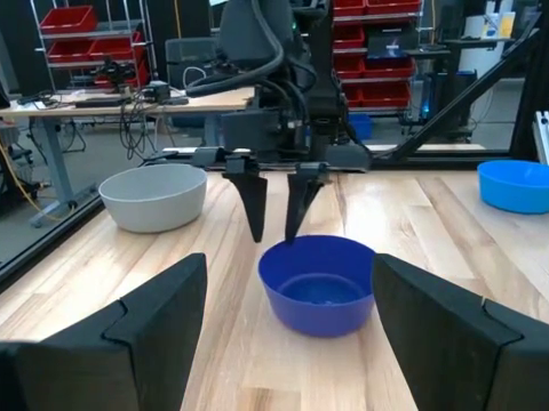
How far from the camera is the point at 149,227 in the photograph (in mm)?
526

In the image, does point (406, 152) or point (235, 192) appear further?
point (406, 152)

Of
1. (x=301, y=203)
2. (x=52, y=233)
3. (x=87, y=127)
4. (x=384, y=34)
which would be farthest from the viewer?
(x=87, y=127)

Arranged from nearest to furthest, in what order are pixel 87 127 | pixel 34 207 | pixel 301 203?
pixel 301 203, pixel 34 207, pixel 87 127

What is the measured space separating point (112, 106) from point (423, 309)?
2.394 meters

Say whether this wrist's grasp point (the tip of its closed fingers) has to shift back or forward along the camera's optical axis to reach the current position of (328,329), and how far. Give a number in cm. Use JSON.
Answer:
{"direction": "forward", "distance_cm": 21.6}

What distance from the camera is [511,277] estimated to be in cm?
40.8

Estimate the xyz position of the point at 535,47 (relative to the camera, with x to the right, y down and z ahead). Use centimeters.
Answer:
(43.4, -26.3, 63.3)

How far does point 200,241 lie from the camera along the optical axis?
1.662ft

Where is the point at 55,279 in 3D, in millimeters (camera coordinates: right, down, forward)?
(-266, 90, 434)

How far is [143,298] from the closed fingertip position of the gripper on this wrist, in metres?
0.047

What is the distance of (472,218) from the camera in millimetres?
539

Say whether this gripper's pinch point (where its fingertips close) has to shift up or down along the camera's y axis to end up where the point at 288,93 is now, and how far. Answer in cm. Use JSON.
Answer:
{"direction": "up", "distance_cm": 12.4}

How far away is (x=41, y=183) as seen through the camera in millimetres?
3141

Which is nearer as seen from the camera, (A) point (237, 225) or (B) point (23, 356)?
(B) point (23, 356)

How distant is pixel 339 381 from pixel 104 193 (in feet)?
1.471

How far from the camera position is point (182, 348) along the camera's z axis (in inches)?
3.27

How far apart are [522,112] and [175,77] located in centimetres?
271.5

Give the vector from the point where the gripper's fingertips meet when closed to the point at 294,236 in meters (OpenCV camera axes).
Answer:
(0.015, 0.012, 0.272)

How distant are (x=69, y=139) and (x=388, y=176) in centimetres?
450.2

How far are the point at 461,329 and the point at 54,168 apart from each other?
318.9cm

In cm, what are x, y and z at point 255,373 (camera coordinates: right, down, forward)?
(-1.6, 13.9, 30.2)

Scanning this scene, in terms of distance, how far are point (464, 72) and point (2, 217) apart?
4.272m

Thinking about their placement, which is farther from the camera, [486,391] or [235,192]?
[235,192]

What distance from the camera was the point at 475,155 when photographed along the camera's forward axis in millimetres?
748

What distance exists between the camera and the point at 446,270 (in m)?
0.426

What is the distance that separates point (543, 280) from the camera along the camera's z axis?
0.402 meters
